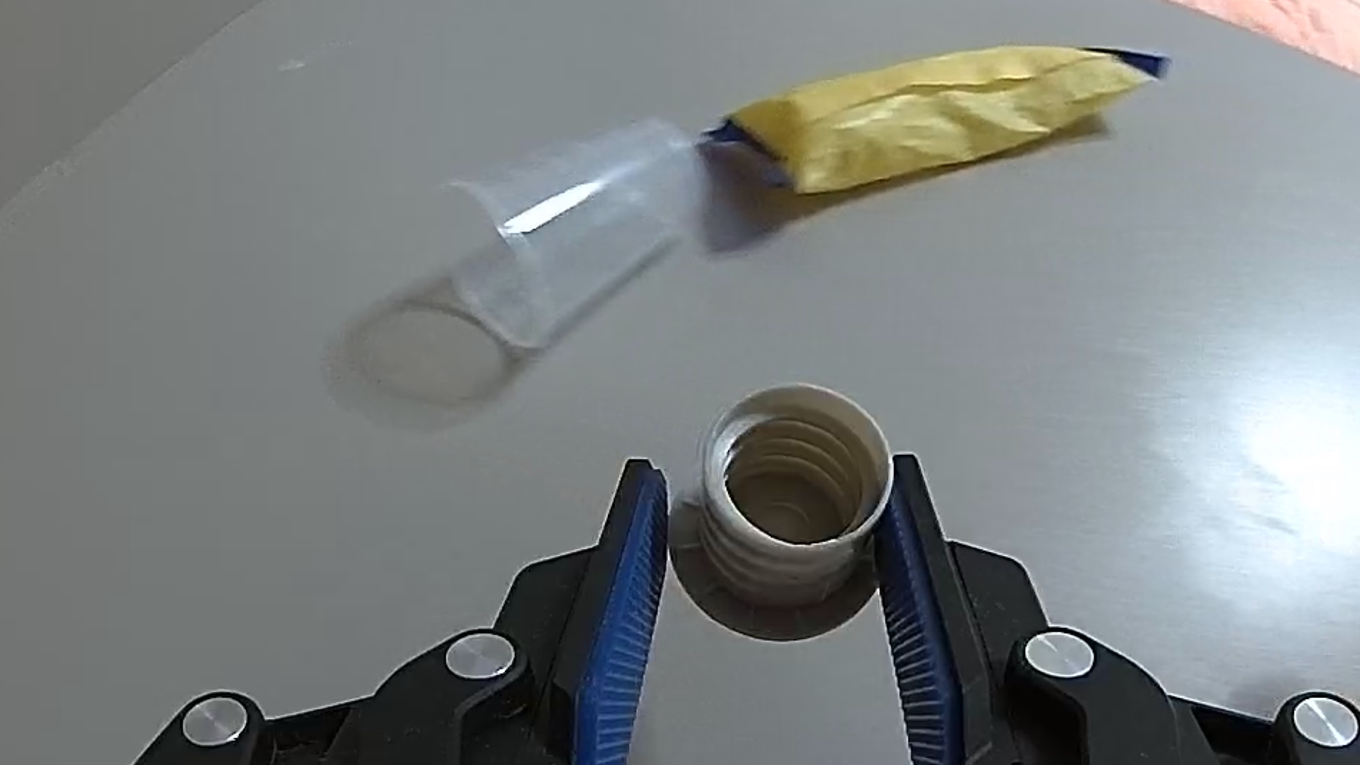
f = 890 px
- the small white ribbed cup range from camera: 4.7 inches
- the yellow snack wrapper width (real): 1.3 inches
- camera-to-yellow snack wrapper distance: 10.1 inches
